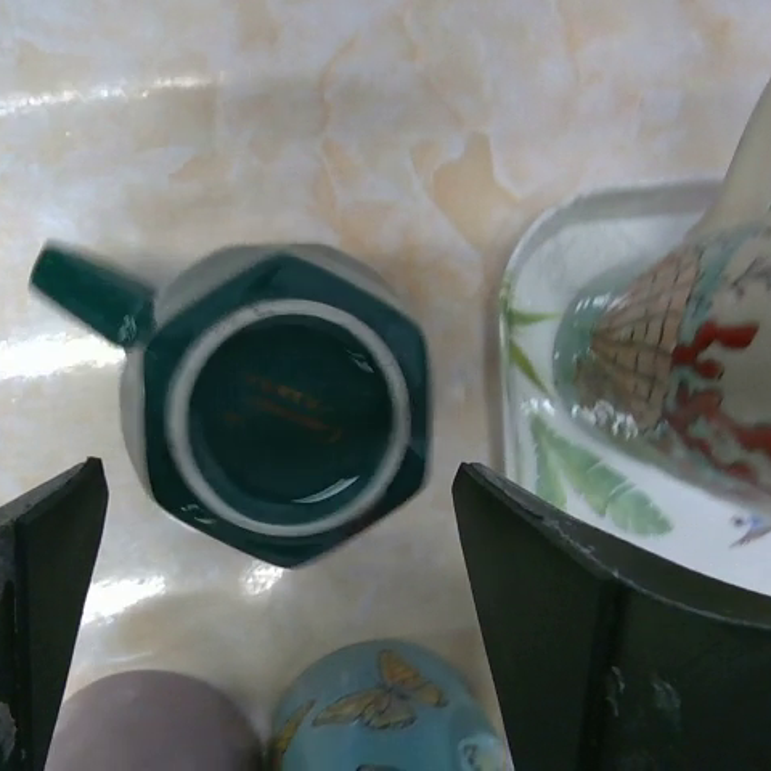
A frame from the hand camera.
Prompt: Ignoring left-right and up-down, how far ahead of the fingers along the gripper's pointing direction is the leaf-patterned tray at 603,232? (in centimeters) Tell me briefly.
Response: Something like 11.5 centimeters.

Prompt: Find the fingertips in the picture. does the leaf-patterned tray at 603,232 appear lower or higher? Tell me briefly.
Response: In the picture, the leaf-patterned tray at 603,232 appears higher than the fingertips.

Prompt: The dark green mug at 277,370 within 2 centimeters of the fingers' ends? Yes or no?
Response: No

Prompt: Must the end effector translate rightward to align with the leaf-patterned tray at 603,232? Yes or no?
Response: Yes

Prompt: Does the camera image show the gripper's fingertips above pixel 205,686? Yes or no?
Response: Yes.

